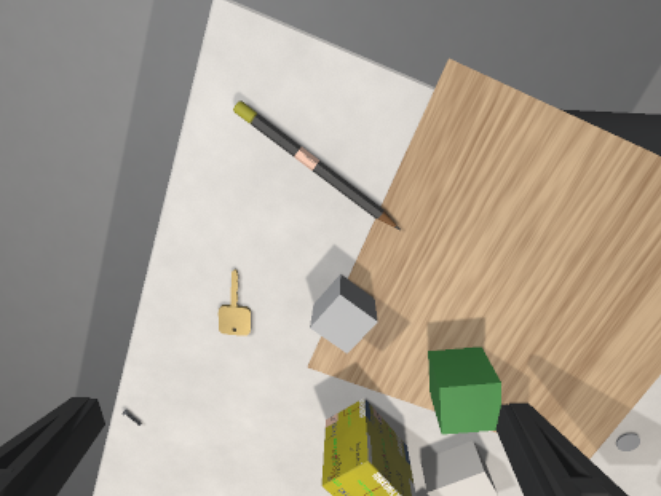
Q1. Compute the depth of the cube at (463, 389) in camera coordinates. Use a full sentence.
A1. Relative to the camera, the cube at (463, 389) sits at a depth of 29.9cm.

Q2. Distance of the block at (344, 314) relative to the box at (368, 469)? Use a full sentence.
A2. The distance from the box at (368, 469) to the block at (344, 314) is 12.1cm.

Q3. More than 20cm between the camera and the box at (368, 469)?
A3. yes

